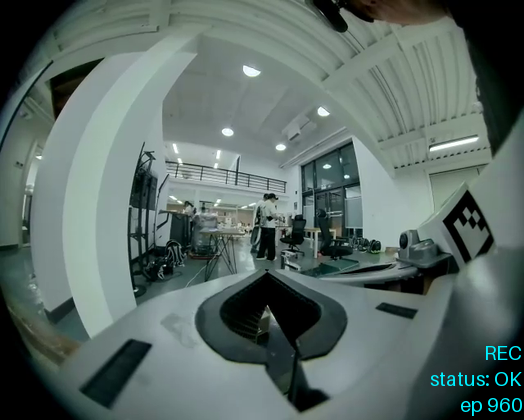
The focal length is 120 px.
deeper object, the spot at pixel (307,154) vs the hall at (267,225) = spot at pixel (307,154)
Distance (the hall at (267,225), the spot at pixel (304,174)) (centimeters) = 507
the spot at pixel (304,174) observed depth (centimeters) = 670
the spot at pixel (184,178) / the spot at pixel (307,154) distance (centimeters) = 609
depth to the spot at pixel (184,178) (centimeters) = 501
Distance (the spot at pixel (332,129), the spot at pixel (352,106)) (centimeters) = 404
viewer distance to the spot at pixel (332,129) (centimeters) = 436
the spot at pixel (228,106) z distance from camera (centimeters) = 392
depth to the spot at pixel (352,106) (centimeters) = 124
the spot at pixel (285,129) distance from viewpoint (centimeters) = 489
